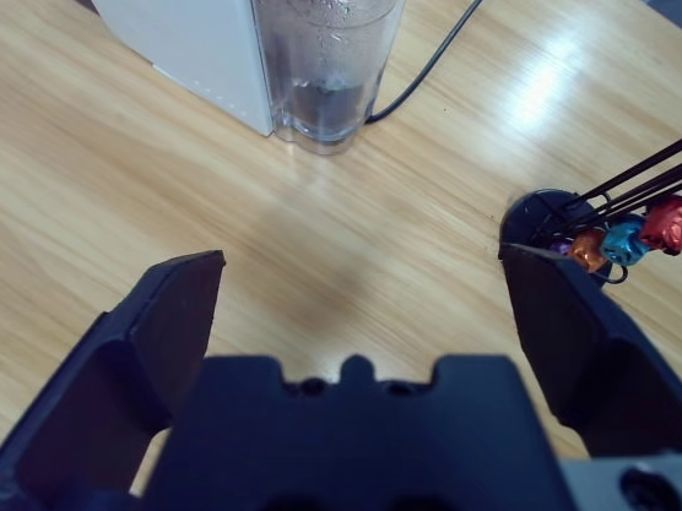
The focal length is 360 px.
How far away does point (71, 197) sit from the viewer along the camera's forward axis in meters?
0.310

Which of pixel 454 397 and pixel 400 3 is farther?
pixel 400 3

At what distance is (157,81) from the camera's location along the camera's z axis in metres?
0.342

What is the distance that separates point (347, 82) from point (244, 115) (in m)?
0.115

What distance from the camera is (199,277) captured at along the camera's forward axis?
108mm

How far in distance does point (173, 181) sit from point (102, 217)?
0.063 m

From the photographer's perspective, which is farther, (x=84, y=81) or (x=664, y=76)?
(x=664, y=76)

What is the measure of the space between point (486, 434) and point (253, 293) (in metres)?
0.274

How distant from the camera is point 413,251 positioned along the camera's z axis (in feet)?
1.074

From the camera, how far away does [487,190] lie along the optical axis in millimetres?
349

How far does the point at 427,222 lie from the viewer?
1.100ft

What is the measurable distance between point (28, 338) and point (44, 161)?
0.482ft

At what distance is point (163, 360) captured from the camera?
8.7cm

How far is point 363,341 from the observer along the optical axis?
0.998ft

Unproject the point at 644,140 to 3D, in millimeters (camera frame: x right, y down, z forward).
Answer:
(327, -125, 381)

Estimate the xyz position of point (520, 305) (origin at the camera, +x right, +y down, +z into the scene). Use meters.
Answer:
(0.055, 0.015, 0.109)

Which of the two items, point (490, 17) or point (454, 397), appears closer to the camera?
point (454, 397)

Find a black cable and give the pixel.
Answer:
[444,44]
